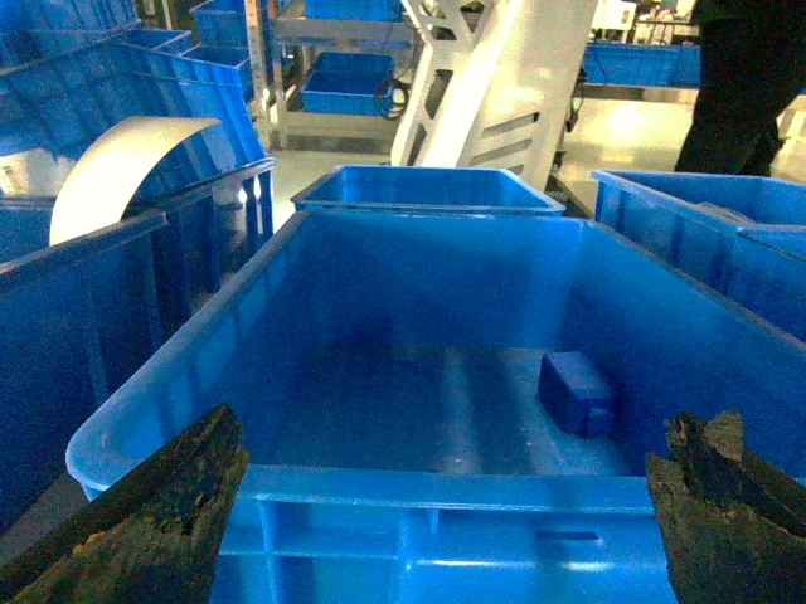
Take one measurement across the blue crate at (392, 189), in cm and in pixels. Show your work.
Physical size ≈ 31.9 cm
Edges: (309, 187), (544, 193)
Size in pixels = √((544 - 309)² + (193 - 187)²) = 235 px
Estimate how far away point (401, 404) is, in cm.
48.3
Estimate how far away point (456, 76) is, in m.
1.29
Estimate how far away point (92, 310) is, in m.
0.40
